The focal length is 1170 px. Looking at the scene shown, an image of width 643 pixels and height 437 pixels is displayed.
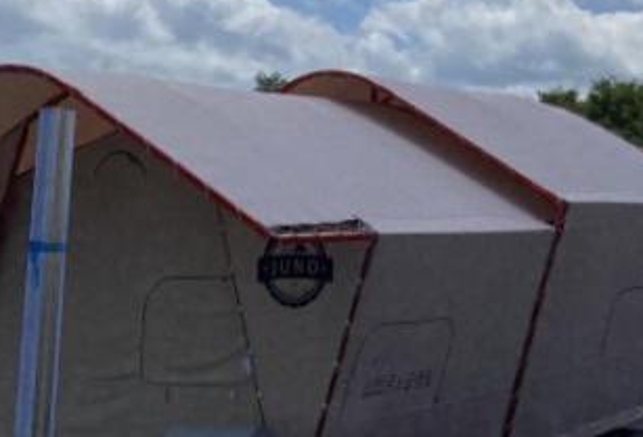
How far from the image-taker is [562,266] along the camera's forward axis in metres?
11.9

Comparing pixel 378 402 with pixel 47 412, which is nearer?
pixel 47 412

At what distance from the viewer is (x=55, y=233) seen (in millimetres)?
7701

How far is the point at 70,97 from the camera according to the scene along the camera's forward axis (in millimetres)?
9565

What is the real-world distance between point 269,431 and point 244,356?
749 millimetres

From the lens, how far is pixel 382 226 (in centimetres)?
928

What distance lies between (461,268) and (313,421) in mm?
1972

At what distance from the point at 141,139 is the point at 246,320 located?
179 centimetres

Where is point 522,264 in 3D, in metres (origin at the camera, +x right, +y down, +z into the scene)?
(1.94, 0.45, 11.16)

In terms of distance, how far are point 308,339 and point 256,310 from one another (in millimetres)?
560

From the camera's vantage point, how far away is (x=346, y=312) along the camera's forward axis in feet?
30.0

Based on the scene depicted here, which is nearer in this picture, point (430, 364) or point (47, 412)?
point (47, 412)

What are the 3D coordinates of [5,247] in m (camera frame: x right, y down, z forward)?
(-2.96, 0.28, 11.32)

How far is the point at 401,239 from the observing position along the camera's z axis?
9340mm

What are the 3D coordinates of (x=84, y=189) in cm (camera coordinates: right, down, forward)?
(-215, -27, 1093)

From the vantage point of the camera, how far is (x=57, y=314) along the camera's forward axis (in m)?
7.66

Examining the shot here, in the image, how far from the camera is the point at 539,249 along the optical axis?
1137 centimetres

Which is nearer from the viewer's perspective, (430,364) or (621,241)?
(430,364)

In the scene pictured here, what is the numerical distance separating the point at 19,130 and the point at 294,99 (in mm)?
2825

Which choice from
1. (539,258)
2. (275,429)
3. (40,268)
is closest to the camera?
(40,268)

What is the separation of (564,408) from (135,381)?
196 inches

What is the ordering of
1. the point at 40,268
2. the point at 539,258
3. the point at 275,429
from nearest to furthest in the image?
the point at 40,268
the point at 275,429
the point at 539,258

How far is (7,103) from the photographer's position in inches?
401
